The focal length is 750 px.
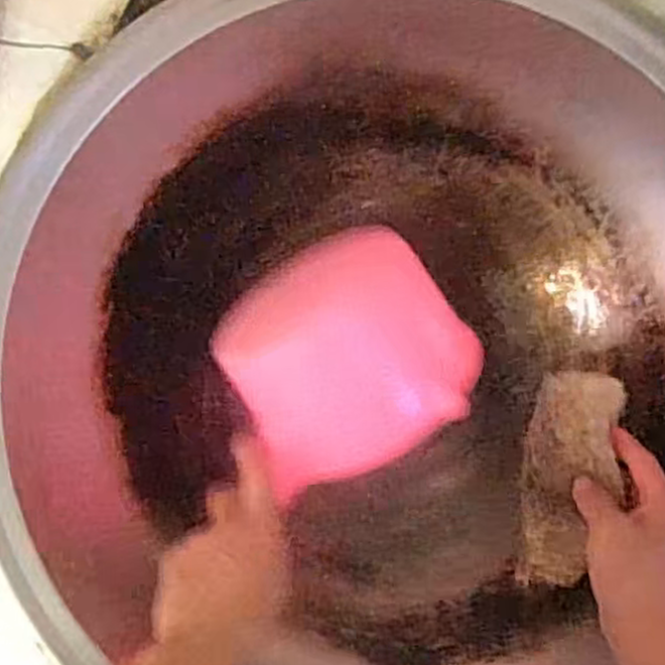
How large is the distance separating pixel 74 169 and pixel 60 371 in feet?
0.41

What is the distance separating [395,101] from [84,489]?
0.35 m

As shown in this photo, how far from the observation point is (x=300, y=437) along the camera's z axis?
1.657ft

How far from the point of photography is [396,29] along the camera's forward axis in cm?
54.3

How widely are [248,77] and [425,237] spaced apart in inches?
7.45

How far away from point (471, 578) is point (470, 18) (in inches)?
16.41

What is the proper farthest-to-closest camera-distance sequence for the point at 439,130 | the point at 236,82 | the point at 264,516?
the point at 439,130
the point at 236,82
the point at 264,516

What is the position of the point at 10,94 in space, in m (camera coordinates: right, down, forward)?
(-0.195, -0.144, 0.486)

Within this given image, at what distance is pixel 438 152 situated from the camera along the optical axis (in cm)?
59.7

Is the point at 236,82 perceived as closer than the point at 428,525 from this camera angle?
Yes

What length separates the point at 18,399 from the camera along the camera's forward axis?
46.9 cm

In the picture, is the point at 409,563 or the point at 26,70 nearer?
the point at 26,70

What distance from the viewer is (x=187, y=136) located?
1.743ft

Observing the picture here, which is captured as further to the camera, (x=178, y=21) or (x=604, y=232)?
(x=604, y=232)

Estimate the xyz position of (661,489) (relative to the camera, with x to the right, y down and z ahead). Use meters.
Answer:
(0.221, 0.105, 0.487)

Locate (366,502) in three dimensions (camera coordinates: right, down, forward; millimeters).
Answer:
(28, 138, 607)

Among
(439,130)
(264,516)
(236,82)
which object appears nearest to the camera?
(264,516)

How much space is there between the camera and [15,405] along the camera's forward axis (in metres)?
0.47

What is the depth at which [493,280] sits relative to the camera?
62.8 cm

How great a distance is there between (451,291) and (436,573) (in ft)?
0.77

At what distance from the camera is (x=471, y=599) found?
0.57 meters

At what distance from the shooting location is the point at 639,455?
503mm

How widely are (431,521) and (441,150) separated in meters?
0.30
